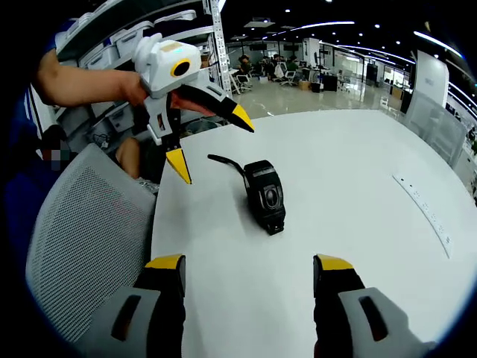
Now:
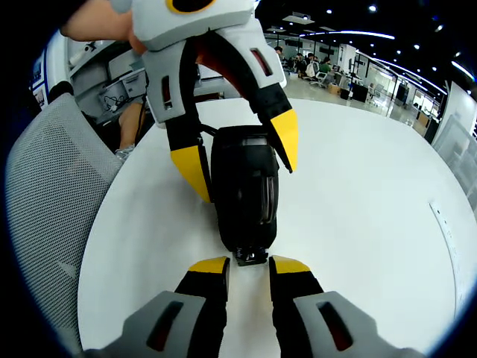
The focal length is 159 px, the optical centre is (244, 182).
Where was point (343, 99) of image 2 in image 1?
[316, 93]
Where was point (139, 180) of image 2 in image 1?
[182, 205]
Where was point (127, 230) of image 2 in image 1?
[191, 239]
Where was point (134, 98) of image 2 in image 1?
[124, 133]
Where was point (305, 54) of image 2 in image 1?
[270, 55]
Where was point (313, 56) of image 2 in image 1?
[279, 56]
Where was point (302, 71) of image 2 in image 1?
[271, 73]
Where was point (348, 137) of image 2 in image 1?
[319, 142]
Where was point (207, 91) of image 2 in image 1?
[190, 117]
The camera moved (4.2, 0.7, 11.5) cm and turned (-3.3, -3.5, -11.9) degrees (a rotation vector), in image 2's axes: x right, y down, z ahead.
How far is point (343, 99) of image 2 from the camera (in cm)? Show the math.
Match in image 1: (316, 93)
Lens distortion: too large to triangulate
Estimated depth ~ 309.2 cm
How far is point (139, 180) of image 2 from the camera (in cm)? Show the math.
Match in image 1: (182, 205)
Lens distortion: too large to triangulate
Estimated depth ~ 19.4 cm
